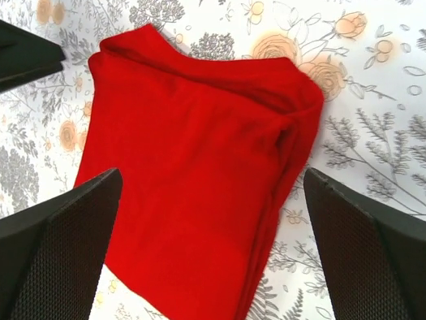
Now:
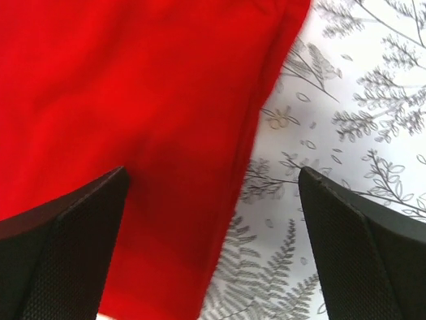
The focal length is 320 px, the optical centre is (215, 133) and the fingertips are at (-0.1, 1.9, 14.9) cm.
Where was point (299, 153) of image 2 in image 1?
[307, 243]
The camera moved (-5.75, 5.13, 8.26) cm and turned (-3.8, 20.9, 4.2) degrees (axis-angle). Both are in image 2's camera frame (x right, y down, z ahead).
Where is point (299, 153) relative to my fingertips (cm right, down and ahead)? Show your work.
In image 1: (307, 243)
Lens distortion: small
Corrected for the turn = (307, 243) rotated by (3.8, -20.9, -4.2) degrees = (194, 213)
Parallax in x = 194 - 299 = -105 px
Pixels from centre = 194 - 215 = -21 px
Depth = (focal length * move right - pixels from centre * move ahead) / parallax = (320 * (-5.75) - (-21) * 8.26) / (-105) = (-1840 - (-173.46)) / (-105) = -1666.54 / (-105) = 15.9 cm
Right of the camera = (x - centre x) * depth / focal length = (299 - 215) * 15.9 / 320 = 4.2 cm
Down from the camera = (y - centre y) * depth / focal length = (153 - 133) * 15.9 / 320 = 1.0 cm
Offset = (right, down, depth) - fingertips = (4.2, 1.0, 15.9) - (-0.1, 1.9, 14.9) = (4.3, -0.9, 1.0) cm
Would closing now pinch that exact spot? maybe
